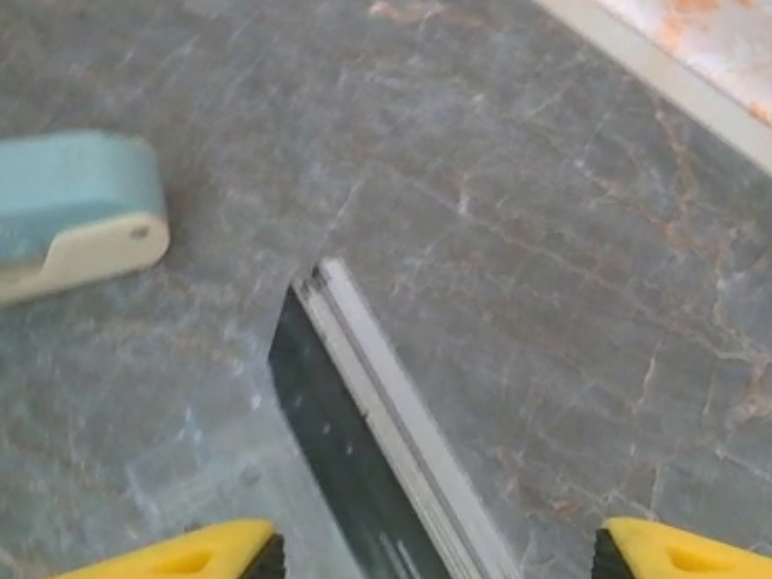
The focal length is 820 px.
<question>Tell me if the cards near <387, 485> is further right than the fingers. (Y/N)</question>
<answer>N</answer>
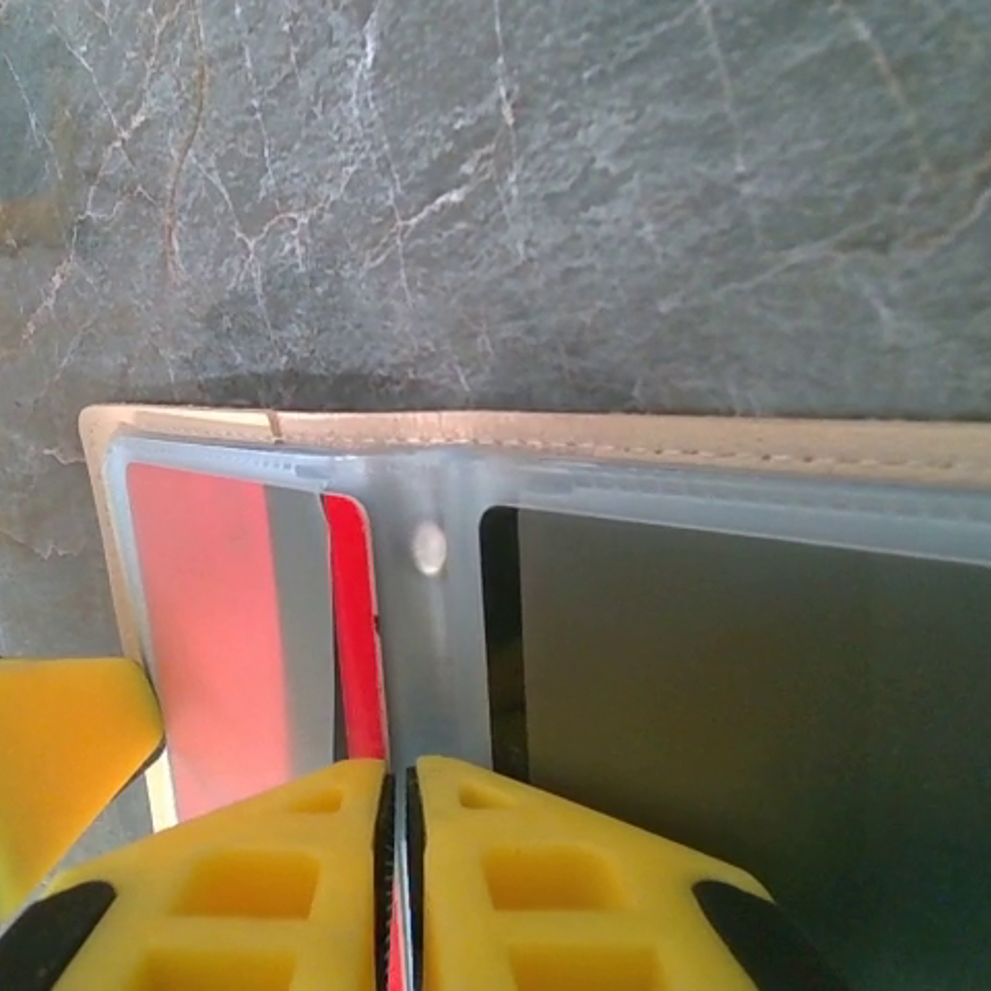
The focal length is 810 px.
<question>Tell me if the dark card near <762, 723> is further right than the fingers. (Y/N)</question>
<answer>Y</answer>
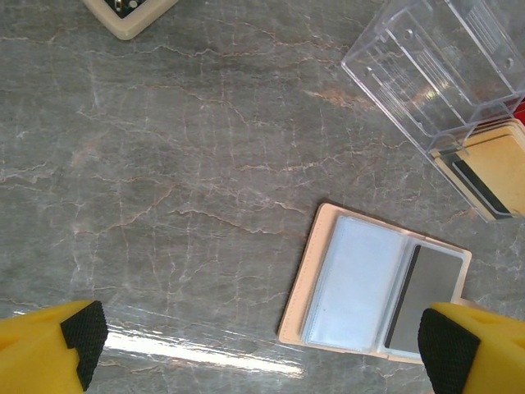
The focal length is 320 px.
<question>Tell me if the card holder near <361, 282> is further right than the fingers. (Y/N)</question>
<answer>Y</answer>
